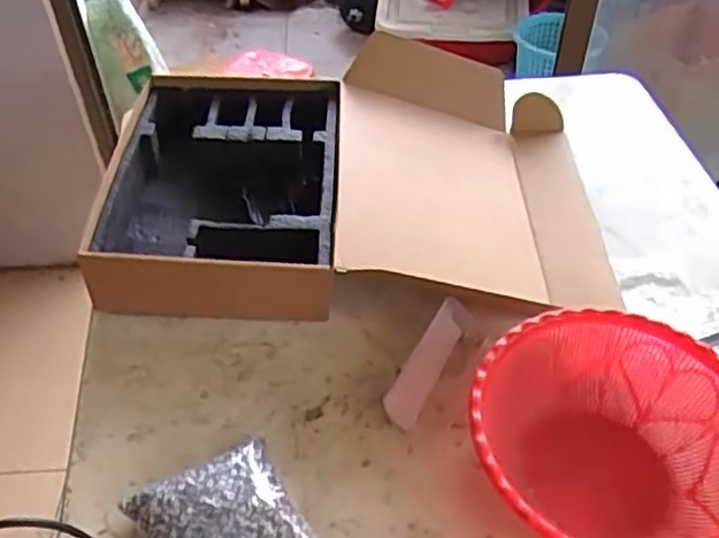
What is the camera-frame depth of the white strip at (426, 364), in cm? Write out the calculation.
Opposite edges: (457, 301), (391, 423)
Physical span across the view ≈ 14.0 cm
Apparent span = sqrt((457 - 391)^2 + (423 - 301)^2) = 139 px
Focal length ≈ 710 px
Distance = focal length * physical span / apparent span = 710 * 14.0 / 139 = 71.5 cm
